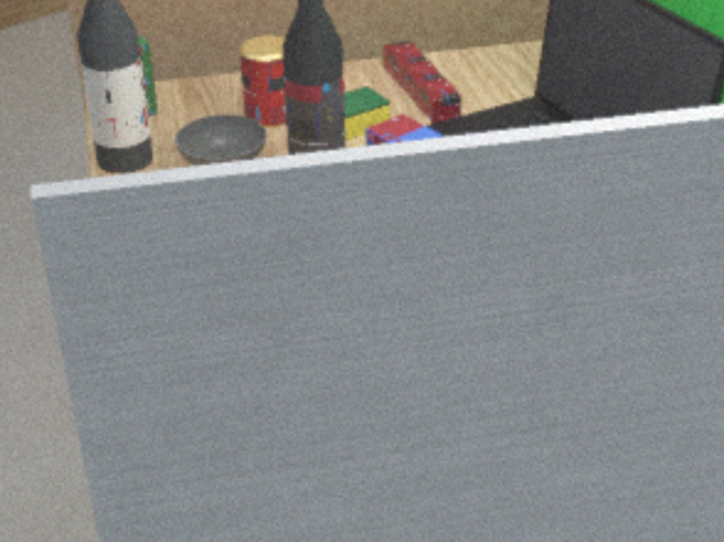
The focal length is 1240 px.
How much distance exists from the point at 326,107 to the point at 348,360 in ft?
1.766

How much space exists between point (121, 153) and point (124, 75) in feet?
0.368

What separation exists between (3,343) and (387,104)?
1411mm

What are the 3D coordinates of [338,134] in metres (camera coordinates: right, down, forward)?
(-0.030, -0.174, 1.587)

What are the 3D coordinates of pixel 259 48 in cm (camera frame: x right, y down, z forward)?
(-14.1, -30.8, 172.1)

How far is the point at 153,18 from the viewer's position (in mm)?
1975

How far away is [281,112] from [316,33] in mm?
257

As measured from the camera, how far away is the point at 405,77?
1.832 metres

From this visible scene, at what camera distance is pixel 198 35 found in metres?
2.007

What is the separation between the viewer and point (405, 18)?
2.064 metres

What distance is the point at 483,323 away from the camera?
1.104 meters

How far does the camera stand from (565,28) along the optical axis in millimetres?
1708

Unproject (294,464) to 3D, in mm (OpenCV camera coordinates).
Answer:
(-63, 180, 1152)

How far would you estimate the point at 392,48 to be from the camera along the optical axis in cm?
188.6

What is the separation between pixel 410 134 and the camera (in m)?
1.579

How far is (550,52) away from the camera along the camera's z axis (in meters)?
1.749
